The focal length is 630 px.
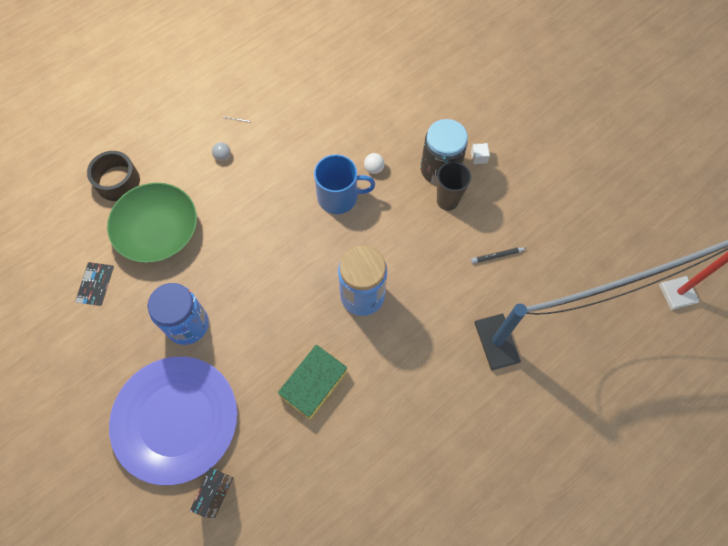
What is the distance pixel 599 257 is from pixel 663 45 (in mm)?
585

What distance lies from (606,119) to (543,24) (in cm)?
29.1

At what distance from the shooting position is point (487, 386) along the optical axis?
1175 millimetres

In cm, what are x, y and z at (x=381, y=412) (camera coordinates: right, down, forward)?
(3.2, 25.5, 115.6)

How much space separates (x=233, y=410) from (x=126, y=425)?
193 mm

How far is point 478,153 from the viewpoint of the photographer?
132.7 cm

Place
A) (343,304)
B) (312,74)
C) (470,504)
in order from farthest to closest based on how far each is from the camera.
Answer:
(312,74)
(343,304)
(470,504)

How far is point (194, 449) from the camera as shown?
1126 millimetres

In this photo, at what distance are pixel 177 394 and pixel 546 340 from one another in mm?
697

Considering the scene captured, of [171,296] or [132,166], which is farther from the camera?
[132,166]

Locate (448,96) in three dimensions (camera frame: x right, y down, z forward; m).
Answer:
(0.188, -0.396, 1.419)

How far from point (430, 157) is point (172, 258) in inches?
21.75

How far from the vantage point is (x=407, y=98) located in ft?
4.645

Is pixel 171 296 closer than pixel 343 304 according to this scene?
Yes

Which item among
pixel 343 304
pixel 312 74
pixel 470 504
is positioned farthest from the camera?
pixel 312 74

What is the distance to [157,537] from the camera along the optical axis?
1076 mm

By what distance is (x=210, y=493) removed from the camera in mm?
1026

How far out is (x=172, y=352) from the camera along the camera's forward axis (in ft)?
3.925

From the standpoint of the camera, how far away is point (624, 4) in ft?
4.992

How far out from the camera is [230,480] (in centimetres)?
109.9

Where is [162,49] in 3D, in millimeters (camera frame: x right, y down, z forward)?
(-465, -516, 1464)

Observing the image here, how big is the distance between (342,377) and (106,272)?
20.33 inches
